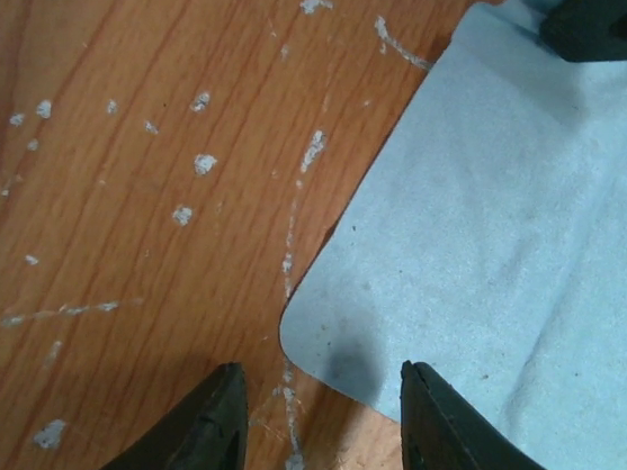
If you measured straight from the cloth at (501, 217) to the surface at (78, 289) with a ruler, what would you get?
about 10.0 cm
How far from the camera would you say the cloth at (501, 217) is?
about 11.2 cm
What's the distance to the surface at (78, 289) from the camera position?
about 9.1 cm
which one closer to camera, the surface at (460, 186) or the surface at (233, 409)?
the surface at (233, 409)
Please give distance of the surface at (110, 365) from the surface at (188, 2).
about 8.0 cm
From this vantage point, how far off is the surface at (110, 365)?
about 9.2 cm
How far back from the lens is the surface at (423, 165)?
about 10.8 cm
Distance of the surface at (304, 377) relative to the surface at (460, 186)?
about 6.0 cm
